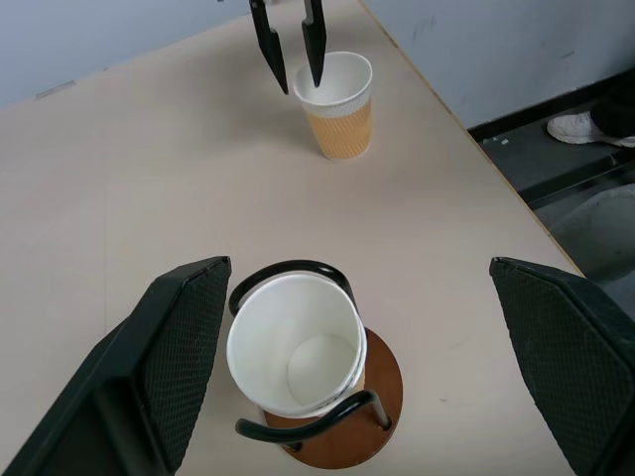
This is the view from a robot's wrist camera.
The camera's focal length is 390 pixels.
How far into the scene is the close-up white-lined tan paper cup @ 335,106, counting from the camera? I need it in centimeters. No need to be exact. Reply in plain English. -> The distance from the camera to the close-up white-lined tan paper cup @ 335,106 is 33 centimeters.
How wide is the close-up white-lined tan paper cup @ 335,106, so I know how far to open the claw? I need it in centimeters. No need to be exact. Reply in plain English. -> A grasp on the close-up white-lined tan paper cup @ 335,106 requires a jaw opening of about 6 centimeters.
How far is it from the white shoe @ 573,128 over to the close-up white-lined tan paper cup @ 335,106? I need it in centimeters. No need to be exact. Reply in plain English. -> The close-up white-lined tan paper cup @ 335,106 lies at a distance from the white shoe @ 573,128 of about 106 centimeters.
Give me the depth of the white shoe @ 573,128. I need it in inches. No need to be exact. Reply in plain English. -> Measured from the camera, the white shoe @ 573,128 is 43 inches away.
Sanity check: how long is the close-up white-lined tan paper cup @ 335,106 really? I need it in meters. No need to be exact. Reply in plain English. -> The maximum extent of the close-up white-lined tan paper cup @ 335,106 is roughly 0.10 meters.
